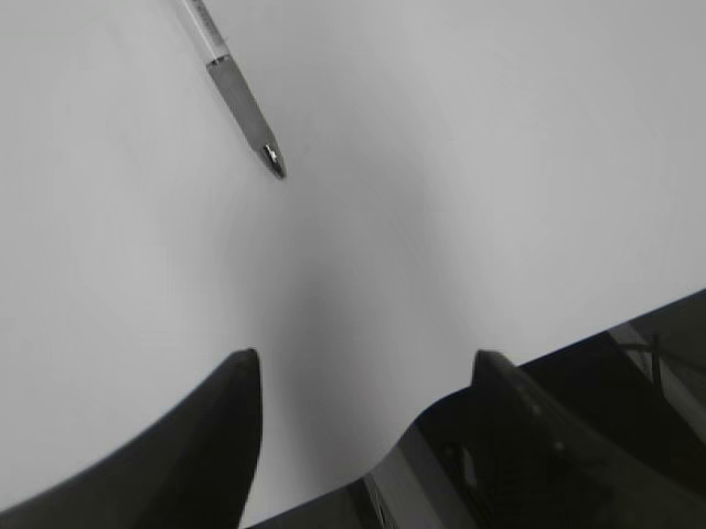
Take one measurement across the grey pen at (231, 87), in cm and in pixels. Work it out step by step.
Actual size ≈ 1.1 cm
Opposite edges: (221, 93), (245, 80)
Size in the image = √((245 - 221)² + (93 - 80)²) = 27 px
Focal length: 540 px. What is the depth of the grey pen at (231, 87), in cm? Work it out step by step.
Distance = focal length · actual size / size in the image = 540 · 1.1 / 27 = 22.0 cm
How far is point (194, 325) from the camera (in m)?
0.251
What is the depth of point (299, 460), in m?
0.275
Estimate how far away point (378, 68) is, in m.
0.239
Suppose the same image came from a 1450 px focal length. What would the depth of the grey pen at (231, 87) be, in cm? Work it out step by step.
Distance = focal length · actual size / size in the image = 1450 · 1.1 / 27 = 59.1 cm
